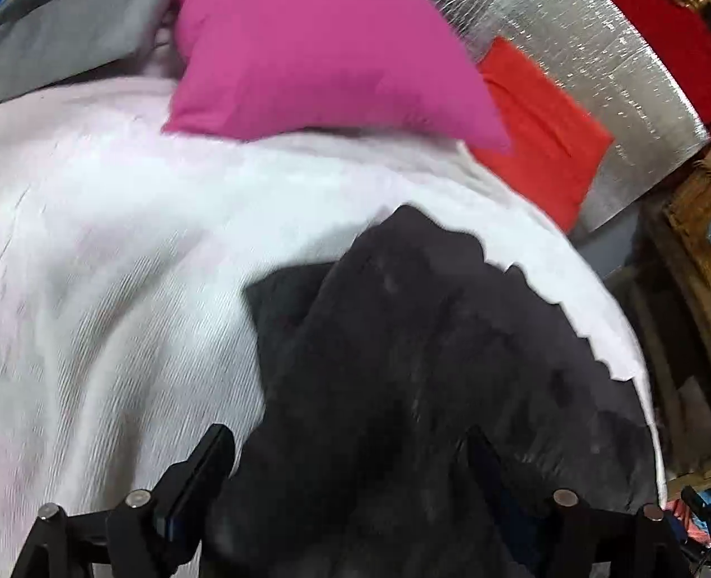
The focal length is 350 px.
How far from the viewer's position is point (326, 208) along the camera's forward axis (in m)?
0.293

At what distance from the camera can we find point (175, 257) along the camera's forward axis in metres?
0.195

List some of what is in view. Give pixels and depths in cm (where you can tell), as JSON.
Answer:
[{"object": "dark garment", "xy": [404, 400]}, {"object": "silver quilted panel", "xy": [600, 64]}, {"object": "pink pillow", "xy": [315, 46], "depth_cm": 27.4}, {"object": "red pillow", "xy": [533, 130], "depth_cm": 68.2}, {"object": "white bedspread", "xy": [68, 287], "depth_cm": 14.8}]

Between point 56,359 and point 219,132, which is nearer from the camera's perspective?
point 56,359

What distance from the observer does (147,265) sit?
0.596ft

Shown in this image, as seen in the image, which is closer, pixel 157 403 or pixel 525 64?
pixel 157 403

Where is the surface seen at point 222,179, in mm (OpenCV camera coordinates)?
(-105, -91, 253)

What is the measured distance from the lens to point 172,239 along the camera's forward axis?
20.1 cm

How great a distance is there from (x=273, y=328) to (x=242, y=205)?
115 mm

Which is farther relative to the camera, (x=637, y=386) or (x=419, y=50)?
(x=637, y=386)

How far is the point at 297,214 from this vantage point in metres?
0.271

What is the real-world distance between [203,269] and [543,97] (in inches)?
34.92

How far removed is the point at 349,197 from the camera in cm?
32.0

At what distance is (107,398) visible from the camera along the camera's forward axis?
0.425 feet

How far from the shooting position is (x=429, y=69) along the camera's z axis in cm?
33.7

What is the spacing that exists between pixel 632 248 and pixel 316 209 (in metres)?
1.199

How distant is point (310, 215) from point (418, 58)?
24.3 centimetres

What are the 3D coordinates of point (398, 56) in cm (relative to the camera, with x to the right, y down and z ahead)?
(4.8, -25.9, 31.4)
